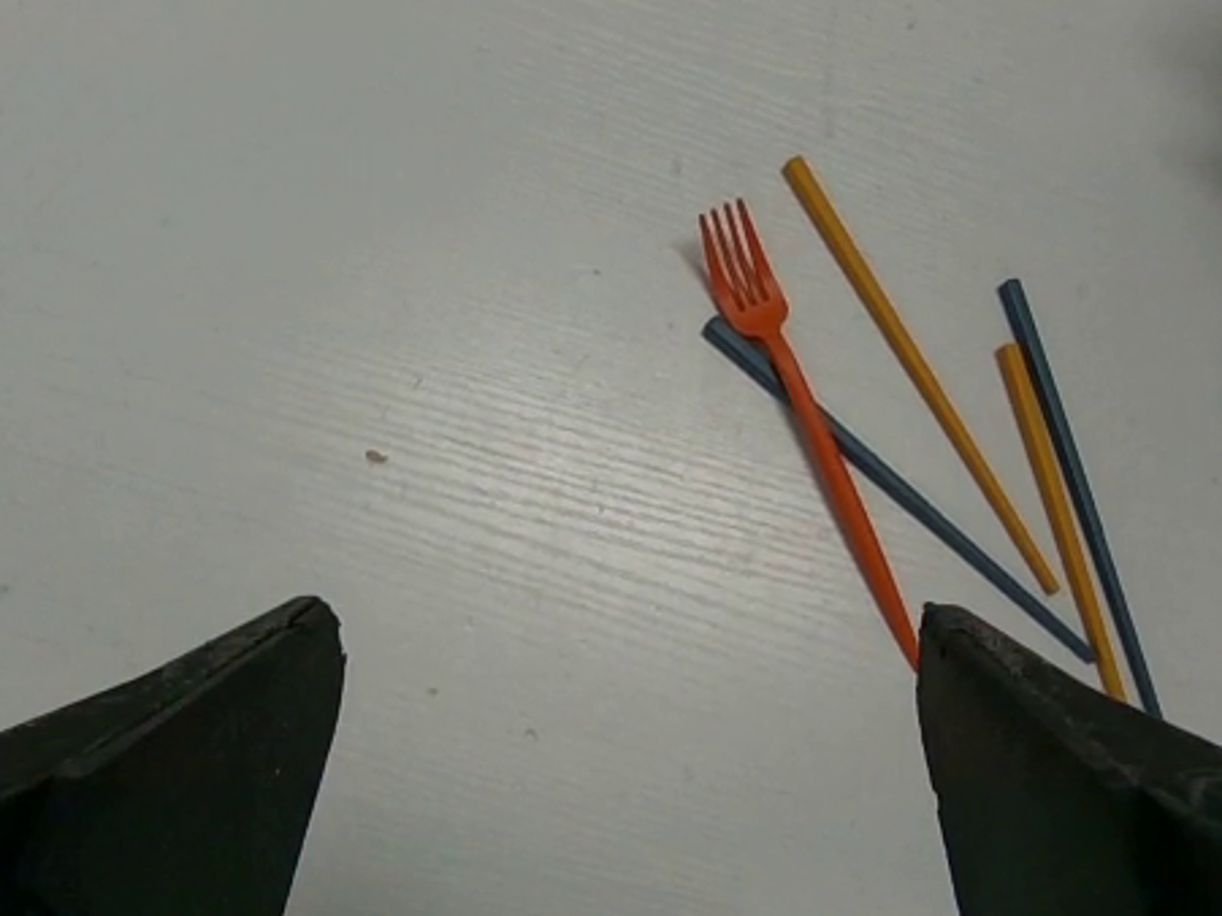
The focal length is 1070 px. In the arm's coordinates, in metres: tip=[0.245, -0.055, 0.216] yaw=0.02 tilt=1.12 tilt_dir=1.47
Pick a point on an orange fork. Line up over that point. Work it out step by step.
Orange fork: pixel (746, 291)
Where the gripper would land: (505, 692)
Error right in the picture ≈ 0.081 m
Error up in the picture ≈ 0.143 m
Picture right, in the arm's axes = (cos(yaw), sin(yaw)) = (cos(0.02), sin(0.02)) = (1.000, 0.020)
Picture up, in the arm's axes = (-sin(yaw), cos(yaw)) = (-0.020, 1.000)
Move = error right · picture right + error up · picture up = 0.081 · (1.000, 0.020) + 0.143 · (-0.020, 1.000) = (0.078, 0.145) m
Target = tip + move = (0.245, -0.055) + (0.078, 0.145) = (0.323, 0.090) m
Length of the move = √(0.078² + 0.145²) = 0.165 m
Lined up to begin with (within 0.02 m)? 0.165 ≥ 0.02, so no
